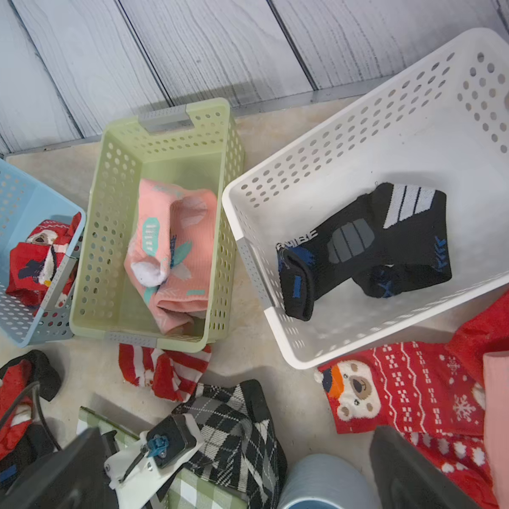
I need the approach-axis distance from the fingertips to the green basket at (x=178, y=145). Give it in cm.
about 41.9 centimeters
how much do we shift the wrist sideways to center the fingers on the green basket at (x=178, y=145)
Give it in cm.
left: 10.0 centimeters
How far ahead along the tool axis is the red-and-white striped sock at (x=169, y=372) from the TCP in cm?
about 20.9 centimeters
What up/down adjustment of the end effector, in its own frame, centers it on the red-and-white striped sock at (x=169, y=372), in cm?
down: 18.3 centimeters
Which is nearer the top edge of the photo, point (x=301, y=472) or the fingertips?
the fingertips
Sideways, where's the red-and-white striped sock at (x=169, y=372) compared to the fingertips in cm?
left: 9.1 centimeters
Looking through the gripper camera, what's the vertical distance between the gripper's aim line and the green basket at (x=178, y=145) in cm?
up: 5.1 centimeters
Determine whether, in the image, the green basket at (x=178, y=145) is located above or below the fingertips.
above
